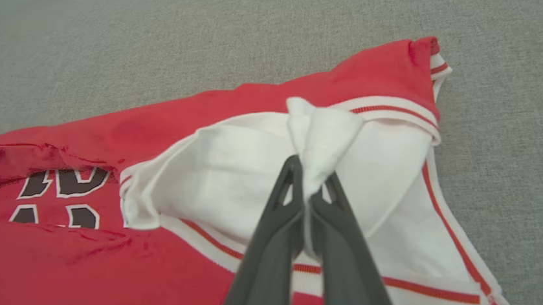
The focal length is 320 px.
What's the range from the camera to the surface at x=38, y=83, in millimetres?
300 mm

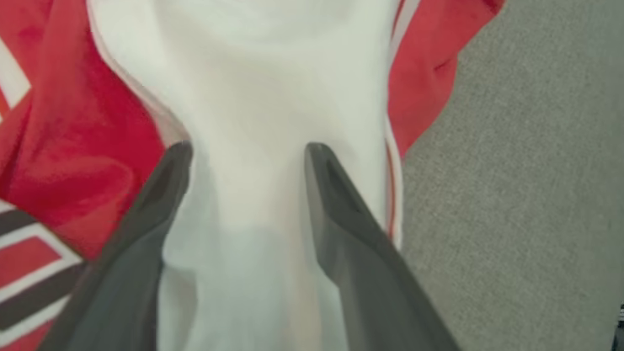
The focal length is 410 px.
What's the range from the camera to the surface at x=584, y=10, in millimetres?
225 mm

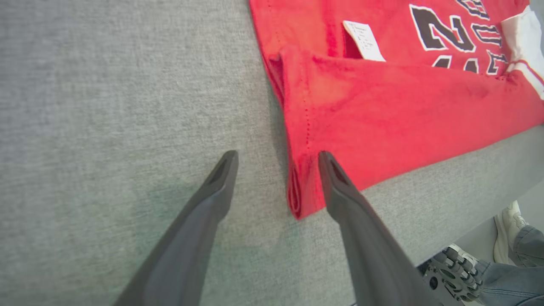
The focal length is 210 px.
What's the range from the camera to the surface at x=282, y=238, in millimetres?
115 mm

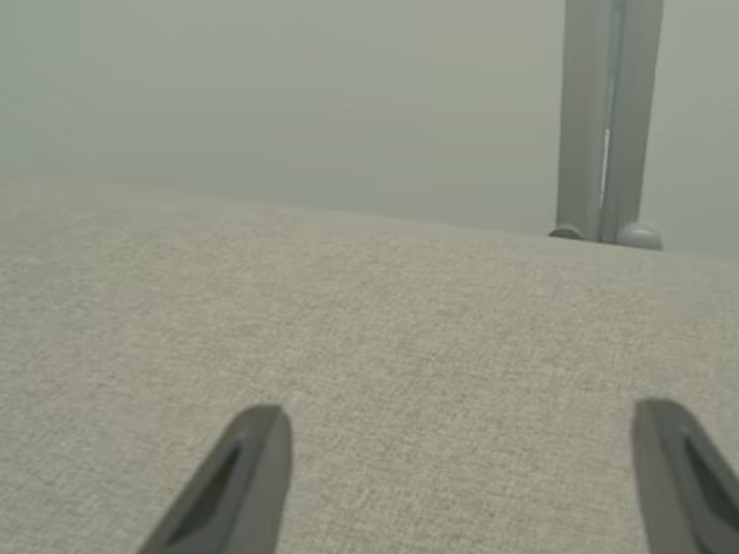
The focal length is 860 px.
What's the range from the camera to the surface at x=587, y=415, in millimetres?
277 mm

